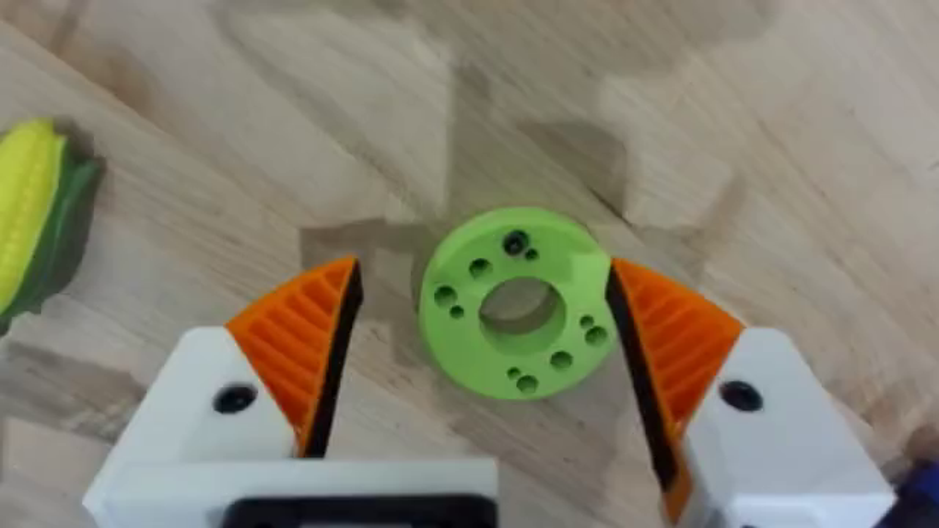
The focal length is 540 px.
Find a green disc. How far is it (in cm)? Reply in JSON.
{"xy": [523, 242], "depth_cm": 22.0}
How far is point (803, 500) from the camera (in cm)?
9.7
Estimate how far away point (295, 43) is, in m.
0.206
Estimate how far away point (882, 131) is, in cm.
22.7
